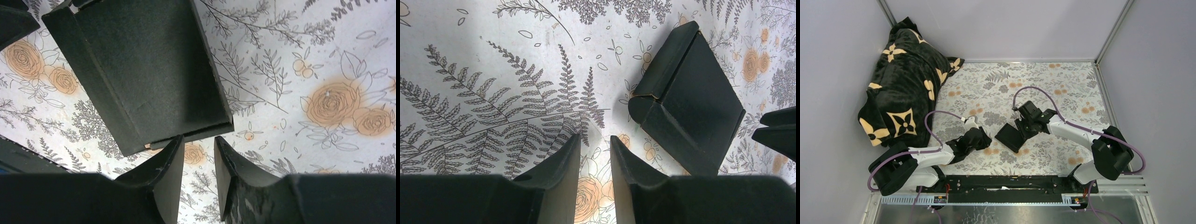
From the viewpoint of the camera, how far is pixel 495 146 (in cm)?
12.5

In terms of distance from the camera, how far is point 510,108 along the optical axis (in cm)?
12.7

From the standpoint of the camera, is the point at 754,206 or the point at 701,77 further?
the point at 701,77

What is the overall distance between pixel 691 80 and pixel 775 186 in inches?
5.93

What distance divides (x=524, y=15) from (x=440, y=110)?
0.074 meters

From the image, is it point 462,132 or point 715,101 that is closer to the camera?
point 462,132

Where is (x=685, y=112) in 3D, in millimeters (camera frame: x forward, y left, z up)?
(169, -73, 2)

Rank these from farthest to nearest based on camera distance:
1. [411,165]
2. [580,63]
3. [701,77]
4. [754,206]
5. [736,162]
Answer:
[736,162]
[701,77]
[580,63]
[411,165]
[754,206]

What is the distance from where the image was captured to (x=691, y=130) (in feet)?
0.572

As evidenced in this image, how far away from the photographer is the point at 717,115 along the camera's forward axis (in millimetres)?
196

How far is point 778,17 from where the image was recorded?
11.98 inches

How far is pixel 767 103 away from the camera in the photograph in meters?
0.321

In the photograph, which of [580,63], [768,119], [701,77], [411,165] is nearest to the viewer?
[411,165]

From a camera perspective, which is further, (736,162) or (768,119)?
(736,162)

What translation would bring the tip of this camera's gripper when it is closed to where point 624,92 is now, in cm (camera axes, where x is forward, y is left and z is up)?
(2.2, -2.4, 3.7)

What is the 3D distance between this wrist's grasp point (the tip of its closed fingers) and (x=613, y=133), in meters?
0.025

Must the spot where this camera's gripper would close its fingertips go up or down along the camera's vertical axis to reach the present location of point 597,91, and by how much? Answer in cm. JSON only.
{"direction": "up", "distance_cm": 3.7}

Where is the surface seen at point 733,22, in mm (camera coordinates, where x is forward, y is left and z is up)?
(244, -165, 113)

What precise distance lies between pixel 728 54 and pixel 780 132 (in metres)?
0.116

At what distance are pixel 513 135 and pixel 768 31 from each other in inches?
14.71

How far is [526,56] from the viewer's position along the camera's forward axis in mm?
128

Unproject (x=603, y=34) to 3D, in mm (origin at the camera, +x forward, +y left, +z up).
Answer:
(154, -3, 62)

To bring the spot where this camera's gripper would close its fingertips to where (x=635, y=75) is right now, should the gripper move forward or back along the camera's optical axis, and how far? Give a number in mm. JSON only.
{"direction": "forward", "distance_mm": 26}

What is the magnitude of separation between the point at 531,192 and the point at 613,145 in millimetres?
82

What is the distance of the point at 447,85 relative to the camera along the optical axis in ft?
0.357

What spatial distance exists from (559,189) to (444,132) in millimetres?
87

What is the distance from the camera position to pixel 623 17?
16.2 cm
